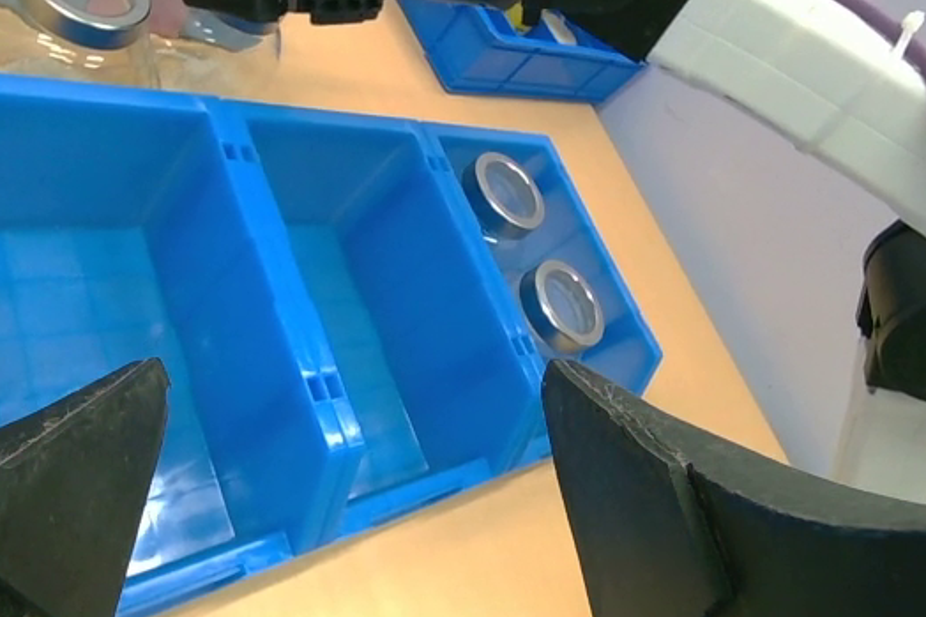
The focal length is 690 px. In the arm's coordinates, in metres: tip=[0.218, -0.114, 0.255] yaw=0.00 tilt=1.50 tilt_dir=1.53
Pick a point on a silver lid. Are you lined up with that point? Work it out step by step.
Silver lid: at (64, 16)
Going straight down, the gripper lands at: (74, 583)
Gap right in the image ≈ -0.088 m
Gap up in the image ≈ 0.246 m
Image right, in the arm's axes = (cos(yaw), sin(yaw)) = (cos(0.00), sin(0.00)) = (1.000, 0.000)
Image up, in the arm's axes = (-sin(yaw), cos(yaw)) = (0.000, 1.000)
Move = gap right × image right + gap up × image up = -0.088 × (1.000, 0.000) + 0.246 × (0.000, 1.000) = (-0.088, 0.246) m
Target = tip + move = (0.218, -0.114) + (-0.088, 0.246) = (0.130, 0.132) m
Length of the move = √((-0.088)² + 0.246²) = 0.261 m
Lined up (within 0.02 m)? 0.261 ≥ 0.02, so no
